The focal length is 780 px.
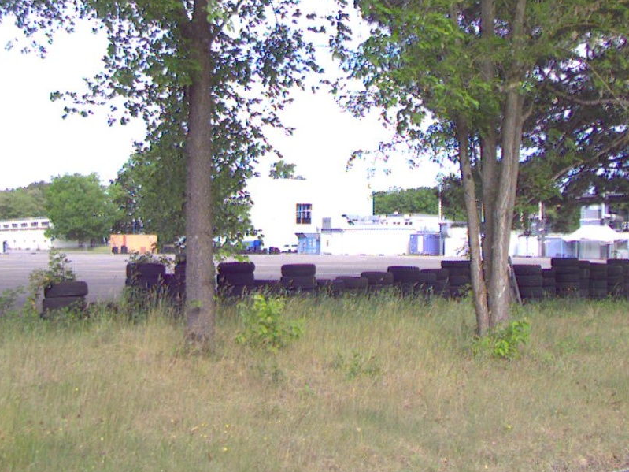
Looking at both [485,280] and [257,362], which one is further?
[485,280]

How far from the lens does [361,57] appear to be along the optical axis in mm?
7021

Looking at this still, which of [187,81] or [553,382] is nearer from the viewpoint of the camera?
[553,382]

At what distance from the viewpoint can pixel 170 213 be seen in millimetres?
12138

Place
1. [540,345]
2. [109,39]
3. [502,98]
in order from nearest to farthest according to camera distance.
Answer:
[109,39], [540,345], [502,98]

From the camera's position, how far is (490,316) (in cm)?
890

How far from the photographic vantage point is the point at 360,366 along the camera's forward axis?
291 inches

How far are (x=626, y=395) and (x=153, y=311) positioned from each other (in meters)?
5.50

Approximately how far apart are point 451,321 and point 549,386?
308 cm

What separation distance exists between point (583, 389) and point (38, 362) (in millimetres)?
4871

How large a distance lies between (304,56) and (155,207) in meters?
4.25

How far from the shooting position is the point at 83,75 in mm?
7448

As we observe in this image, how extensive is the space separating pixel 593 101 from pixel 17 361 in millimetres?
11879

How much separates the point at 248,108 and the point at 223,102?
30 cm

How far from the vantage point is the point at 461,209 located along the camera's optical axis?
9.48 meters

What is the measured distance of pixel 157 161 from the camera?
31.0 feet

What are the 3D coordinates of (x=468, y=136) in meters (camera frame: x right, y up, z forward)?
(1.86, 1.17, 9.87)

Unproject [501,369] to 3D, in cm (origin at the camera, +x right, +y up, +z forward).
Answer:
(174, -121, 761)

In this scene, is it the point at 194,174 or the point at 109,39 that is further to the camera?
the point at 194,174

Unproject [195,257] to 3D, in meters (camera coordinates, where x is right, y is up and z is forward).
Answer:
(-1.21, -0.21, 7.71)

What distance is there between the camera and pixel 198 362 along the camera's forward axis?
22.9ft

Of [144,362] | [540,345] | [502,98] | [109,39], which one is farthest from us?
[502,98]

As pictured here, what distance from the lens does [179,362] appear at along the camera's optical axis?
23.3ft
